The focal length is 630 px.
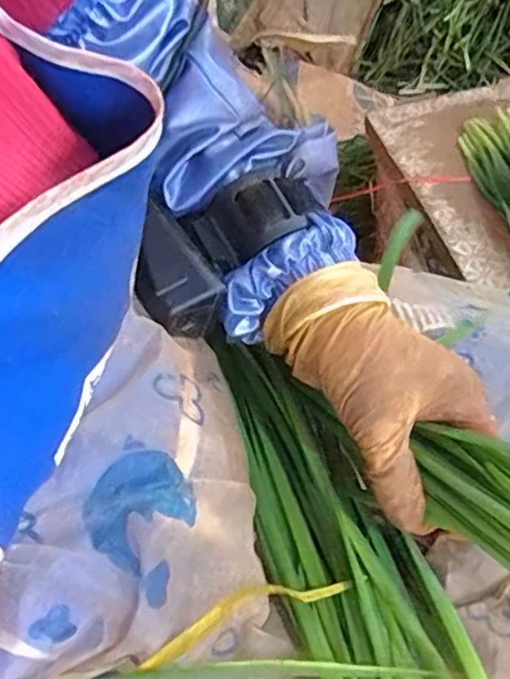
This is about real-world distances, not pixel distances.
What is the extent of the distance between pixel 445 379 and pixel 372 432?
4.3 centimetres

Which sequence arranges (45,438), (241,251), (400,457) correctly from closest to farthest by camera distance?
(45,438), (400,457), (241,251)

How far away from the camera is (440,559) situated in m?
0.312

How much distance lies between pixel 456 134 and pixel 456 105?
0.056m

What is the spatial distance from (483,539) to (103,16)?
28.5cm

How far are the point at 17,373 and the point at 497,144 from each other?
726 mm

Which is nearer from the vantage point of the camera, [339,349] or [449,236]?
[339,349]

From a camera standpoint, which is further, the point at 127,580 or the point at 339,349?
the point at 339,349

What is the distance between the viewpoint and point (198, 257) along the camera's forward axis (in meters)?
0.303

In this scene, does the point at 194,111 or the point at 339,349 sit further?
the point at 194,111

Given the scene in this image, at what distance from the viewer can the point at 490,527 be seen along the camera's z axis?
25.8cm

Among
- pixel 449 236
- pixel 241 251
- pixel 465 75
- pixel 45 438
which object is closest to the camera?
pixel 45 438

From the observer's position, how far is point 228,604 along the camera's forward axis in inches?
9.09

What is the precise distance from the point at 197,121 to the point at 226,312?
0.096 meters

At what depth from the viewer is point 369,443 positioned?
0.899ft

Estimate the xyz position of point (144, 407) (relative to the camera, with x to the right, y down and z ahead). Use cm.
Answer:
(-4.3, 2.8, 26.1)

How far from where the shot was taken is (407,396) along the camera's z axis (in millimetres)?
273

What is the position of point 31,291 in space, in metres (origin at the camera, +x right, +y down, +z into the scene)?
(-0.071, -0.015, 0.216)

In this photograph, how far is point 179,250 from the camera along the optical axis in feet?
0.996

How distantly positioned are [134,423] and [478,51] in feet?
4.155

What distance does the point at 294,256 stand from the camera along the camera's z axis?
295 mm

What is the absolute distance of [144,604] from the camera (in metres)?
0.228

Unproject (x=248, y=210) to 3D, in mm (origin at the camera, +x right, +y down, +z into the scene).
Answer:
(-2, -60, 301)
